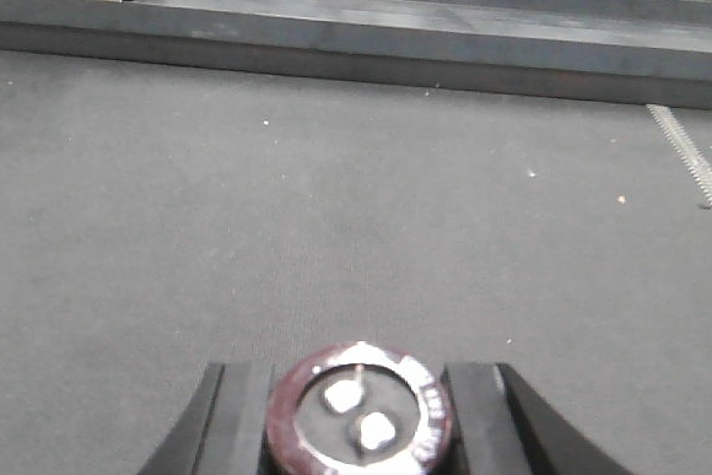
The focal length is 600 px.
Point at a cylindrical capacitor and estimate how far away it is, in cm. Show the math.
Position in the image: (360, 415)
Opposite edges: (270, 449), (447, 449)
Apparent span = 447 − 270 = 177 px
True span ≈ 2.6 cm
Depth = focal length × true span / apparent span = 600 × 2.6 / 177 = 8.8 cm
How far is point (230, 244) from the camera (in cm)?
55.1
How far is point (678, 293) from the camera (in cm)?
54.4
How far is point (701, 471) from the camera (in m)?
0.418
